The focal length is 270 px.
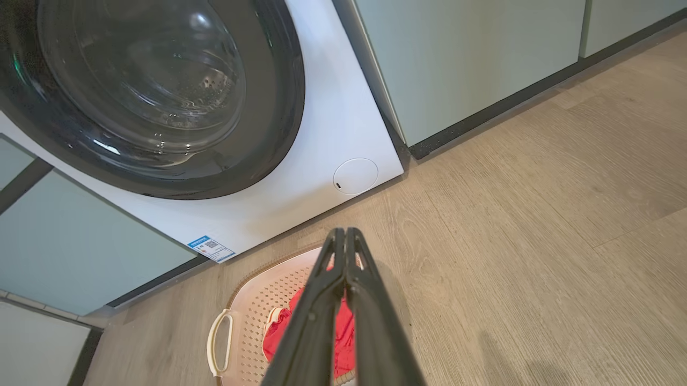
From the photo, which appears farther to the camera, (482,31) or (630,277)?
(482,31)

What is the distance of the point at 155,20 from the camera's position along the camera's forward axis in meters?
0.38

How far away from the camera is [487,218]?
0.53 meters

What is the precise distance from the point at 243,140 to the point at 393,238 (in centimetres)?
37.9

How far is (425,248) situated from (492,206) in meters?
0.16

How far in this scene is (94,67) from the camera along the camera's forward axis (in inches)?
16.15

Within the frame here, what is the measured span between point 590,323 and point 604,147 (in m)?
0.35

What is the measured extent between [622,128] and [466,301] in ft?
1.57

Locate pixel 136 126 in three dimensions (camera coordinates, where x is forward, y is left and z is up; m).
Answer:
(0.487, 0.383, 0.121)

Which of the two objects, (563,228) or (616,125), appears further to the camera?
(616,125)

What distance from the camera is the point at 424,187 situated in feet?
2.12

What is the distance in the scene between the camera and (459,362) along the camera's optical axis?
40.6cm

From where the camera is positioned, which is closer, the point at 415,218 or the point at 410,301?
the point at 410,301

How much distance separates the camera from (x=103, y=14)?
36.6 cm

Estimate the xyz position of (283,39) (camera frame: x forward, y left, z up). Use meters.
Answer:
(0.387, 0.084, 0.224)

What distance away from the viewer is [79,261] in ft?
2.27

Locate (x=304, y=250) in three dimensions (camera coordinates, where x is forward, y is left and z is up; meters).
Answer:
(0.498, 0.068, -0.112)

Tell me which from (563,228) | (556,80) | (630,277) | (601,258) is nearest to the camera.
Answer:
(630,277)

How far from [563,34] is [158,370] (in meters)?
1.26

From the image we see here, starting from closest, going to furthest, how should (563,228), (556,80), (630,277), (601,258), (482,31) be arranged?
1. (630,277)
2. (601,258)
3. (563,228)
4. (482,31)
5. (556,80)

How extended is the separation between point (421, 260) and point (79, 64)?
689mm

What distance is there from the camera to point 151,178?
52.5cm

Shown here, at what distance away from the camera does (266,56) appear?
1.320 feet
